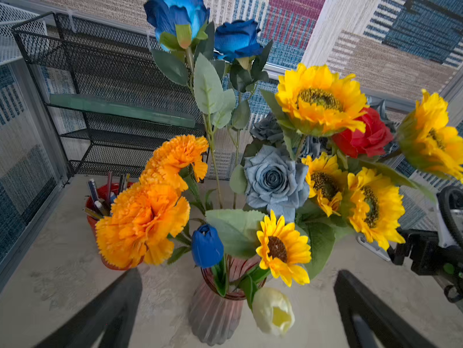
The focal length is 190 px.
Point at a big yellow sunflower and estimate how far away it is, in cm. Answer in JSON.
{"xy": [319, 110], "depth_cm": 17.0}
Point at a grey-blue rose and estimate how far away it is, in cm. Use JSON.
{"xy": [277, 190], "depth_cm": 24.2}
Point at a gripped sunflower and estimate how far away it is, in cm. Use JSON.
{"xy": [367, 215], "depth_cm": 23.3}
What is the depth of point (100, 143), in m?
0.555
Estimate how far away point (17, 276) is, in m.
0.372
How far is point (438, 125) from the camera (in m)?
0.216
